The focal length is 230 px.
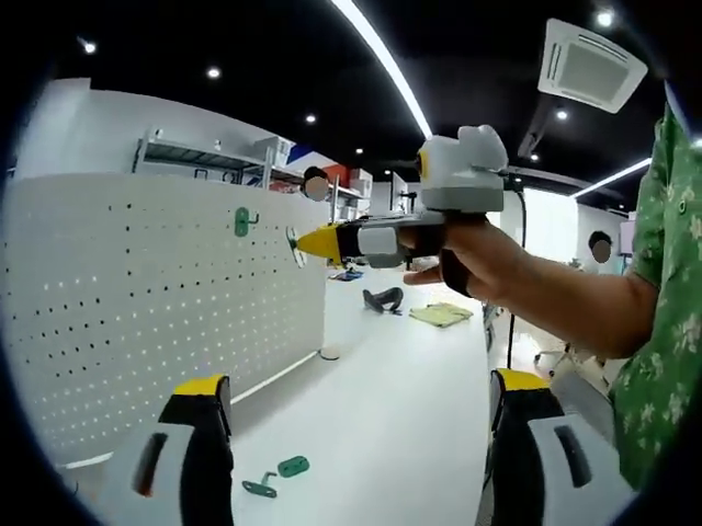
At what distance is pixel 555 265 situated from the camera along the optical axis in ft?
0.50

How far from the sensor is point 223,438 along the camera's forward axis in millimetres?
54

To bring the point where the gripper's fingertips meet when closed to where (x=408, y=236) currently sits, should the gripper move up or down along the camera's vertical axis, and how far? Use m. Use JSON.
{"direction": "up", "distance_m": 0.074}

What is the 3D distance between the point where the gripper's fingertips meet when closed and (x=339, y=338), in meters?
0.56

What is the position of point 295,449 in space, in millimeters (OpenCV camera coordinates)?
(-90, 266, 254)

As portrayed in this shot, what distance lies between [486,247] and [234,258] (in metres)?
0.33

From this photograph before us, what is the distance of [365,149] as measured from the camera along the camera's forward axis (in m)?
4.62

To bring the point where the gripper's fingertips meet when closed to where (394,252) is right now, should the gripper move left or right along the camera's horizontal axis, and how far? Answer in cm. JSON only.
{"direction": "right", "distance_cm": 3.0}

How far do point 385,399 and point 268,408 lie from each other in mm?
222

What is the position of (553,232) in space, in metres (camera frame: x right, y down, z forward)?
(4.713, -0.849, 4.029)

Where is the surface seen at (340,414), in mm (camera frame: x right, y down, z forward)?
(-29, 256, 347)

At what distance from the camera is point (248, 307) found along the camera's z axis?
354 mm

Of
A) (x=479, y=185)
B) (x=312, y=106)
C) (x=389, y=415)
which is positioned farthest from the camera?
(x=312, y=106)

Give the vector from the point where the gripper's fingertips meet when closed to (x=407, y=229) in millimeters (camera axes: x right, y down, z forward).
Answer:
(40, -79, 42)

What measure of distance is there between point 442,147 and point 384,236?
8.3cm

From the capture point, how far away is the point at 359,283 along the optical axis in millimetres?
1398

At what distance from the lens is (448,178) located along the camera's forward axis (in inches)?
5.86

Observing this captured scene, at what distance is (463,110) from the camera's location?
8.296 feet

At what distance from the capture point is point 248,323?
35.7 centimetres

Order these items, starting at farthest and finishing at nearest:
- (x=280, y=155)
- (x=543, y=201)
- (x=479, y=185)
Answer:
(x=543, y=201)
(x=280, y=155)
(x=479, y=185)

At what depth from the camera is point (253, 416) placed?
30.4 centimetres

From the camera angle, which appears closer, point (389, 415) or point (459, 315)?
point (389, 415)

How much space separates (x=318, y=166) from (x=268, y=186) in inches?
78.96

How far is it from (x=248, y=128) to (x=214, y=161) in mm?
951

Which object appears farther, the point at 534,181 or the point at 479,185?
the point at 534,181

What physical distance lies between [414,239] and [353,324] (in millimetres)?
639

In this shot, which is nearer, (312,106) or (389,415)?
(389,415)
